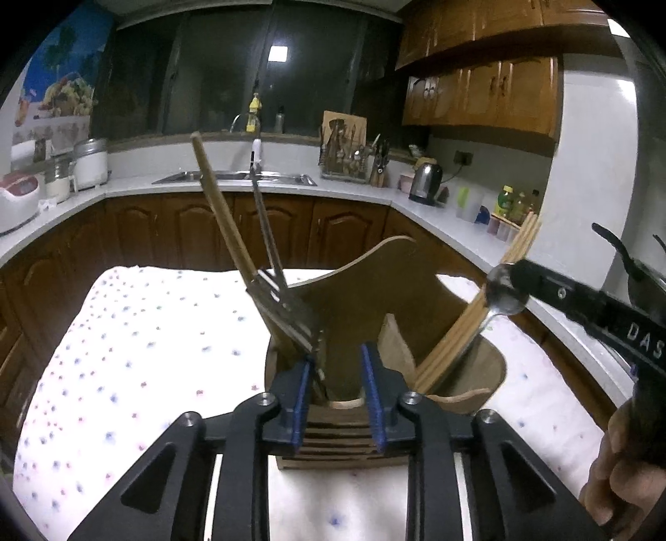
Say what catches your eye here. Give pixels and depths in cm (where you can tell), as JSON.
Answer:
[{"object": "metal fork", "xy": [287, 308]}, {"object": "metal spoon", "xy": [502, 294]}, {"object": "wooden utensil holder", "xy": [366, 316]}, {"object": "long wooden handle", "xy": [225, 221]}, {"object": "white floral cloth", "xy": [137, 333], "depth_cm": 33.4}]

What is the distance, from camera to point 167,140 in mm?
1389

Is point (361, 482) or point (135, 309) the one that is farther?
point (135, 309)

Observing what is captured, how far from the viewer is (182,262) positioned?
3.734ft

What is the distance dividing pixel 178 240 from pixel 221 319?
907mm

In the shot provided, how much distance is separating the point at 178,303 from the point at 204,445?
430mm

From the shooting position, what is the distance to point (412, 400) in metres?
0.08

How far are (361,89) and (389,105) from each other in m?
0.23

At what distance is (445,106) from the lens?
115.7 cm

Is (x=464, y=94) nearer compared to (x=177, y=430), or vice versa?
(x=177, y=430)

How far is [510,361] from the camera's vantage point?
43.5 centimetres

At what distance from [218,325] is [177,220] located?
3.014 feet

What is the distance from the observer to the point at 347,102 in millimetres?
1487

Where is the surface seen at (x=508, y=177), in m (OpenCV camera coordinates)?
(0.937, -0.540, 1.058)

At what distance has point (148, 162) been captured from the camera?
1.38m

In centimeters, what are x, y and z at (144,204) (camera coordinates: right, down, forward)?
(-88.2, -36.7, 99.1)

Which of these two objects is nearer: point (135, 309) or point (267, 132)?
point (135, 309)

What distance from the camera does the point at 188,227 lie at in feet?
3.53
